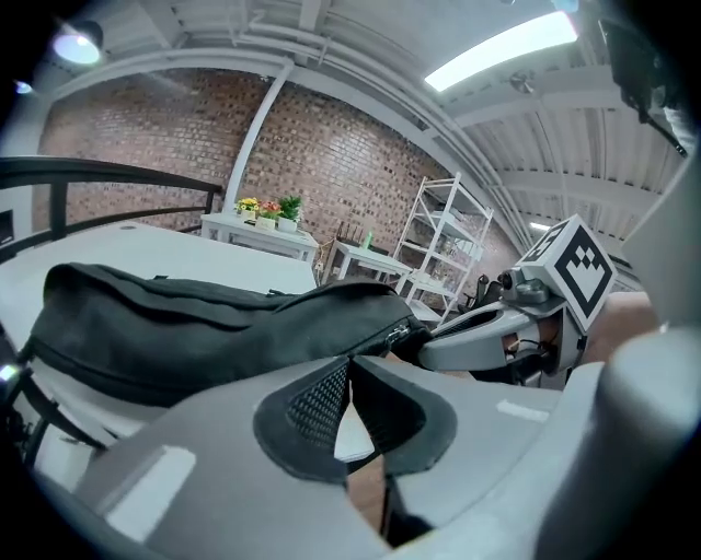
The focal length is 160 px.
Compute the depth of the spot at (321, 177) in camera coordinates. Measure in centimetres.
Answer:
Around 167.6 centimetres.
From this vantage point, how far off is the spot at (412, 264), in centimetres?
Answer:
Around 249.2 centimetres.
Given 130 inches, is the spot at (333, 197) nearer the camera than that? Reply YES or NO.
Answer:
YES.
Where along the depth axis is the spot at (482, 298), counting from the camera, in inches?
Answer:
Around 87.5 inches.
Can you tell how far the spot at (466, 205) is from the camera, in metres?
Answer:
Around 1.852 metres.
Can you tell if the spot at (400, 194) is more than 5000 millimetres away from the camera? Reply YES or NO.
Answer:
NO.
